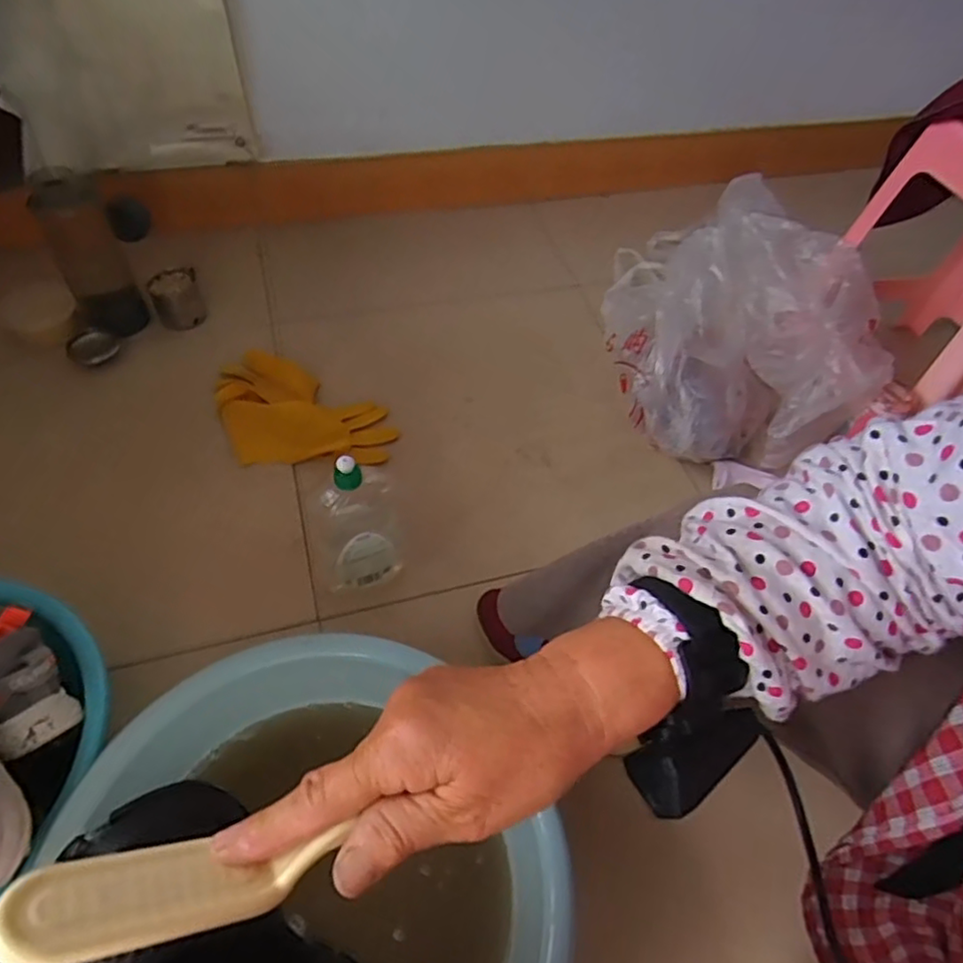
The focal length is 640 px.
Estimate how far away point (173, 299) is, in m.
1.122
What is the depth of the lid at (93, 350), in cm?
111.4
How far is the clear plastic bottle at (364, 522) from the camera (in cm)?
79.4
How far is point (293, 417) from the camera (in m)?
1.025
